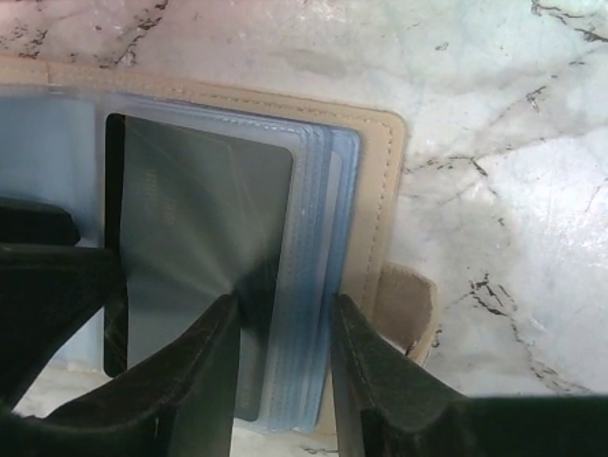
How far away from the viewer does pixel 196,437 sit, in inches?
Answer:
3.1 inches.
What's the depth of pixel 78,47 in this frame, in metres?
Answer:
0.153 metres.
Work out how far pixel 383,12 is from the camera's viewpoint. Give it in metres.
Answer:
0.131 metres.
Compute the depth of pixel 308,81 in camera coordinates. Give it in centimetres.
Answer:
14.0 centimetres.
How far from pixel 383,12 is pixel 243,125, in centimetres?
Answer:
4.4 centimetres.
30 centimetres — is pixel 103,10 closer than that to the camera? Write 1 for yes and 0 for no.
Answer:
1
